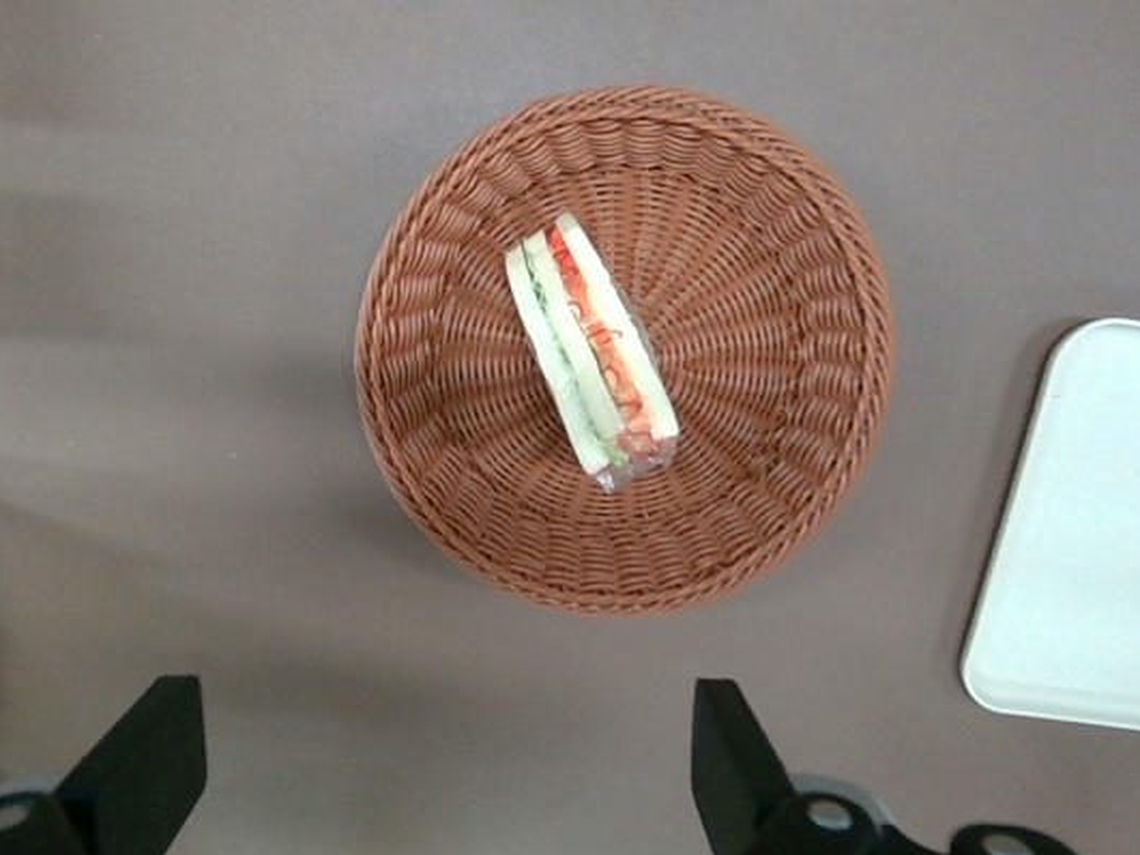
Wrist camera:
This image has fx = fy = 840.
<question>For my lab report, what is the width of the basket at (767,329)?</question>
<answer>28.9 cm.</answer>
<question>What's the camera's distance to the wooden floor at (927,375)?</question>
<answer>Not in frame.</answer>
